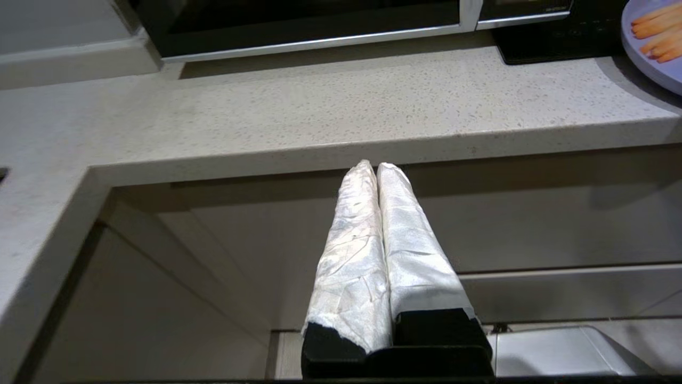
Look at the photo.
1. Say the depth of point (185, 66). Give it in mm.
480
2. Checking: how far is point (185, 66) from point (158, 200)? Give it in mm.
190
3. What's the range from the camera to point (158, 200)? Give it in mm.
482
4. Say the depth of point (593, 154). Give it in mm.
382
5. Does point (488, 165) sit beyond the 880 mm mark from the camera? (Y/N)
N
